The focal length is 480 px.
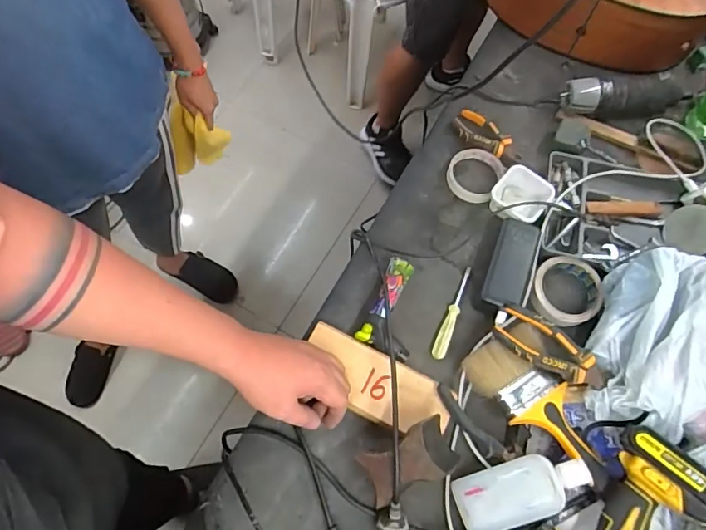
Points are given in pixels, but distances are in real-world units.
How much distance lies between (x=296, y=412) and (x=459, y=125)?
0.51 metres

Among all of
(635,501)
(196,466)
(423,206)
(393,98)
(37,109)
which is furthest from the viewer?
(393,98)

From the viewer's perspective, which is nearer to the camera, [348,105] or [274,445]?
[274,445]

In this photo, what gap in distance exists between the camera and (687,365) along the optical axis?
51.6cm

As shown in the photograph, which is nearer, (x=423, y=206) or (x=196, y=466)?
(x=423, y=206)

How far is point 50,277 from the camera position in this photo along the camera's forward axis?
15.29 inches

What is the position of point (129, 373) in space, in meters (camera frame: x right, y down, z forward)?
(-0.609, 0.296, 1.304)

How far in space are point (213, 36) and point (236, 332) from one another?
1.64 m

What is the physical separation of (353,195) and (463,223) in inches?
36.45

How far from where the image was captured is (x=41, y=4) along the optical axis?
521 millimetres

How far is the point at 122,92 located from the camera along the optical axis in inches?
25.70

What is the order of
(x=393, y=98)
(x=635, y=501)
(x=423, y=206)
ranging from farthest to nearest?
(x=393, y=98) > (x=423, y=206) > (x=635, y=501)

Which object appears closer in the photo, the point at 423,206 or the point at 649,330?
the point at 649,330

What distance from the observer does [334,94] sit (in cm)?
175.2

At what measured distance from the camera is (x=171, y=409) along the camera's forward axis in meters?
1.29

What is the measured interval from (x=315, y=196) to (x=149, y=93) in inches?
36.93

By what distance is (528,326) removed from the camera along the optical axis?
0.62 metres

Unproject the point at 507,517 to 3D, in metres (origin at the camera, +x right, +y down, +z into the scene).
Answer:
(0.170, 0.278, 0.526)

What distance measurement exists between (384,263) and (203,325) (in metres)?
0.28

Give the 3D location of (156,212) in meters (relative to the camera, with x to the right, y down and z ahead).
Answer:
(-0.454, -0.122, 1.103)

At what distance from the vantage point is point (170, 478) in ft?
3.69

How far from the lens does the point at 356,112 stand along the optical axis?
1699mm

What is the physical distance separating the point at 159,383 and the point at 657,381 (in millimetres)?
1196
